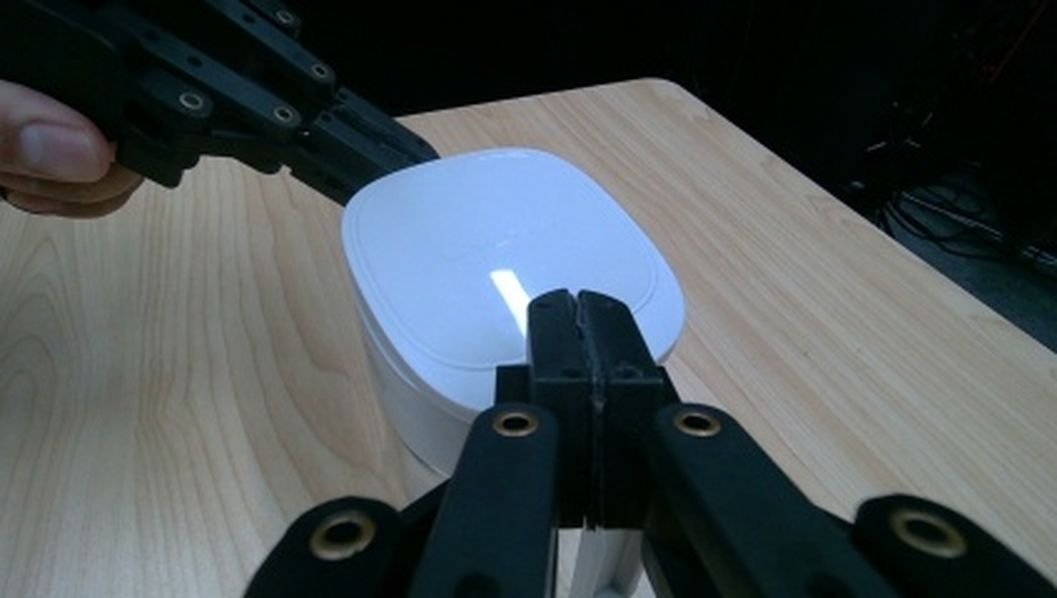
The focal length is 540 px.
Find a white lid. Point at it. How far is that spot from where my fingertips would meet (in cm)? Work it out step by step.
Where the fingertips would meet: at (570, 340), depth ≈ 11.2 cm
White lid: at (489, 227), depth ≈ 13.3 cm
Forward = object depth − fingertip depth = 13.3 − 11.2 = 2.1 cm
Right of the fingertips ≈ -1.8 cm
Down from the fingertips ≈ -2.6 cm
Straight-line distance = √(forward² + right² + down²) = √(2.1² + (-1.8)² + (-2.6)²) = 3.8 cm
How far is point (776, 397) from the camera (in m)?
0.255
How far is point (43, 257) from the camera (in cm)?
28.6
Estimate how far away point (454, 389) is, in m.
0.093
